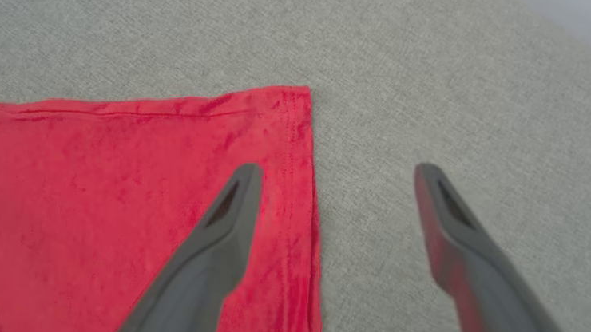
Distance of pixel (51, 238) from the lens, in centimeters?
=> 24.8
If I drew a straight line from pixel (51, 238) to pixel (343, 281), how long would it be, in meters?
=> 0.177
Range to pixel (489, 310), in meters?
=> 0.066
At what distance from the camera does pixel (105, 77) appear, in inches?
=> 10.8
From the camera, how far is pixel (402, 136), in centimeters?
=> 26.4
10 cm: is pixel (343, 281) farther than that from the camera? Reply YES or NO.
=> YES.
